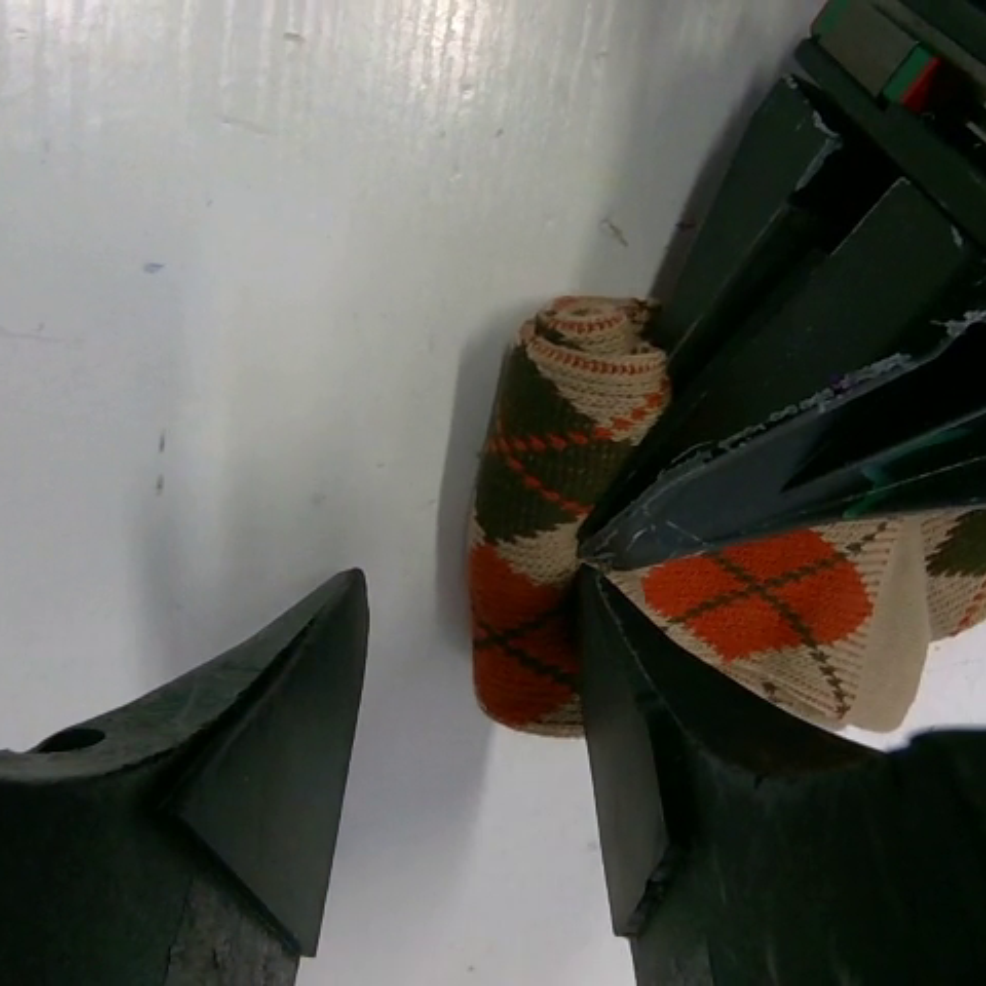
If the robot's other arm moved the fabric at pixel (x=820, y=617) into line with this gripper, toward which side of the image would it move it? left
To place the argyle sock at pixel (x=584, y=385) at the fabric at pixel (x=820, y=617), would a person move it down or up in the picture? down
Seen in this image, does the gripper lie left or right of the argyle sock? left
